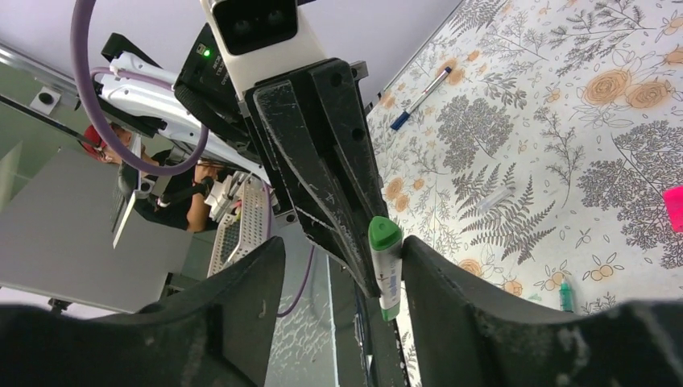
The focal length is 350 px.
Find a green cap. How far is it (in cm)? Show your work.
Pixel: (385, 235)
Edge pixels: (368, 233), (401, 233)
Size in pixels = 401 - 368 = 33 px
Real size ≈ 1.2 cm
Distance = focal length × real size / size in pixels = 350 × 1.2 / 33 = 12.7 cm
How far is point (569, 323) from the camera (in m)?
0.041
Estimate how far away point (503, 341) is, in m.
0.050
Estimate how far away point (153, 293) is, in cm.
220.2
